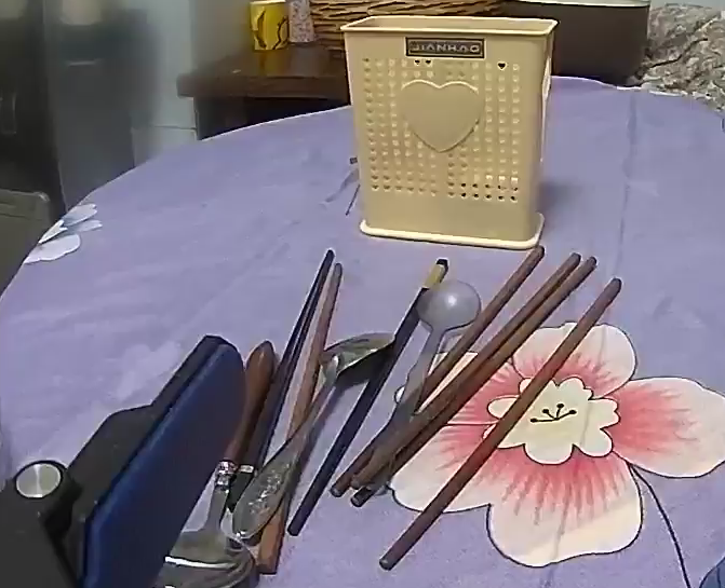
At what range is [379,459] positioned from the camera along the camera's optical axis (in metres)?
0.285

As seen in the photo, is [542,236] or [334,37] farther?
[334,37]

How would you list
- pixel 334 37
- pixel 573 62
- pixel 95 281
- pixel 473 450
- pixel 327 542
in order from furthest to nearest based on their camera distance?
pixel 334 37, pixel 573 62, pixel 95 281, pixel 473 450, pixel 327 542

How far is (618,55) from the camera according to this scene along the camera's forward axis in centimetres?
91.0

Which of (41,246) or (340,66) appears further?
(340,66)

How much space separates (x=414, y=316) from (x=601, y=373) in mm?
113

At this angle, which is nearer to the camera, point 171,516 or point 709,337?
point 171,516

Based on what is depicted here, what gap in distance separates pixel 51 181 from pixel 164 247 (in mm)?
739

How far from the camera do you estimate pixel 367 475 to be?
277mm

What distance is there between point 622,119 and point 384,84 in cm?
38.7

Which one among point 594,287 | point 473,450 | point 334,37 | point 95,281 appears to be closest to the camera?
point 473,450

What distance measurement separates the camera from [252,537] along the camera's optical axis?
0.251 metres

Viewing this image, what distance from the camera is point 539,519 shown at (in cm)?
25.1

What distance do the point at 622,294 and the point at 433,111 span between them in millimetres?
172

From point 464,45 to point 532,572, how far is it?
1.024 feet

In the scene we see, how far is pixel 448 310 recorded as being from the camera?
37.9 centimetres

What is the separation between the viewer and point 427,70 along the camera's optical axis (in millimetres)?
414

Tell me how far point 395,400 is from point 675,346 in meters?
0.155

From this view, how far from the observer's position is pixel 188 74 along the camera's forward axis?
3.808ft

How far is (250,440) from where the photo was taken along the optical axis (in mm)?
301

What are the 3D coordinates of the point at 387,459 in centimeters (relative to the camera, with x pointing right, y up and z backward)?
(0.9, -7.3, -28.6)

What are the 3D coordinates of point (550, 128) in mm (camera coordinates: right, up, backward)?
(203, 178, -683)

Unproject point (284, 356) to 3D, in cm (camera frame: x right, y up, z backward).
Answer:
(-4.3, -3.5, -36.2)
